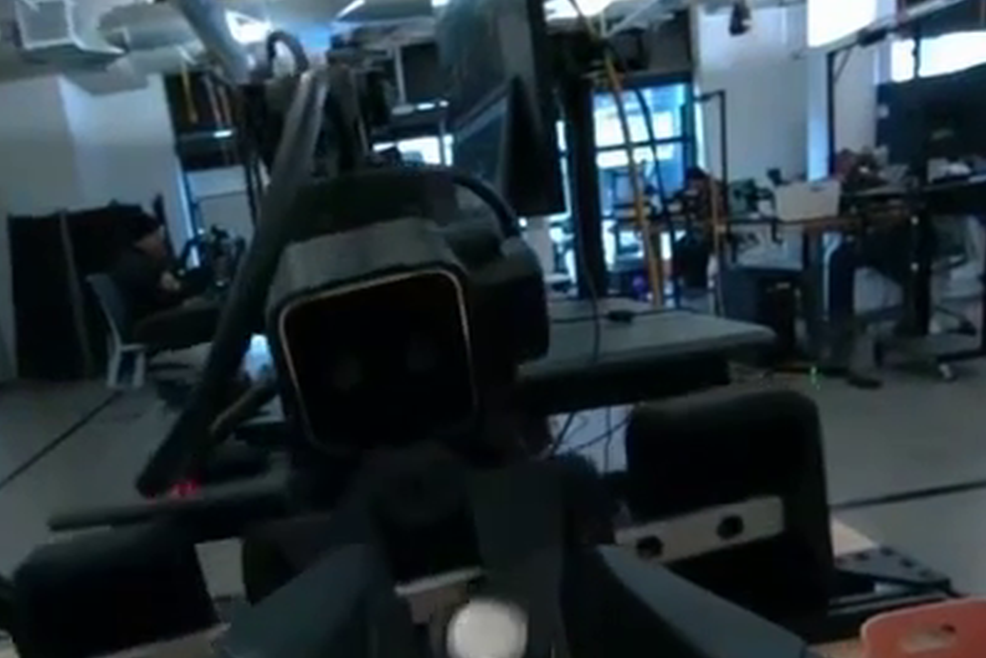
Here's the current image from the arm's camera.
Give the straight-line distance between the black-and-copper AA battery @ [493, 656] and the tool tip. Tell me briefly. The black-and-copper AA battery @ [493, 656] lies roughly 0.9 in from the fingertips.
